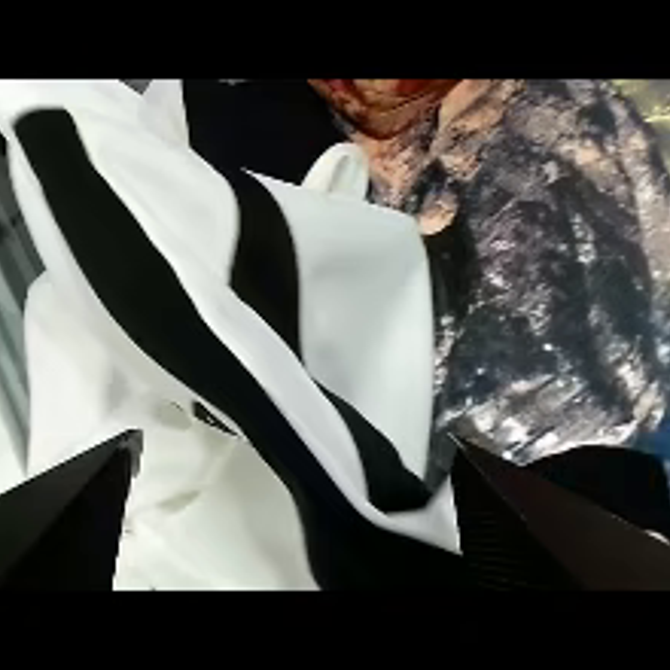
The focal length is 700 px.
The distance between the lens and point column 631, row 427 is 437 mm.
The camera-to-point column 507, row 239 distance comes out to 494 mm.
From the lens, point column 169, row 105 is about 542 mm away.
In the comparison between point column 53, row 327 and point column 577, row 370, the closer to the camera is point column 577, row 370.
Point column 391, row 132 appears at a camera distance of 523 mm.
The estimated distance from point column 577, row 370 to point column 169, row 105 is 356 mm.
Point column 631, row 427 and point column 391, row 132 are 262 mm apart.
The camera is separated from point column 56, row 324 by 541 mm.
